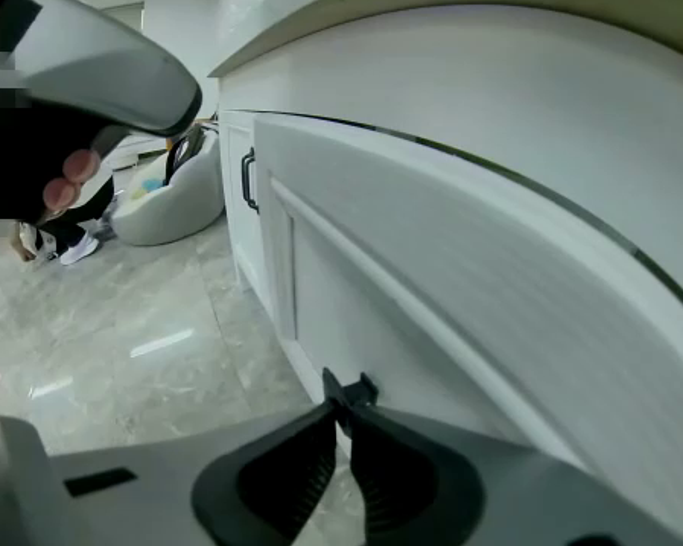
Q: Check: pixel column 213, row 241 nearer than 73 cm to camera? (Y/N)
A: N
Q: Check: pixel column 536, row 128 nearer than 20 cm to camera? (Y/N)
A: Y
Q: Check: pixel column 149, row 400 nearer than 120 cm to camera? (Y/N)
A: Y
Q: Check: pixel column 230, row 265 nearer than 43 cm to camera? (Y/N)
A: N
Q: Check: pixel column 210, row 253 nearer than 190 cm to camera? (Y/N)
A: Y
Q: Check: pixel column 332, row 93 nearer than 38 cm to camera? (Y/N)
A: Y
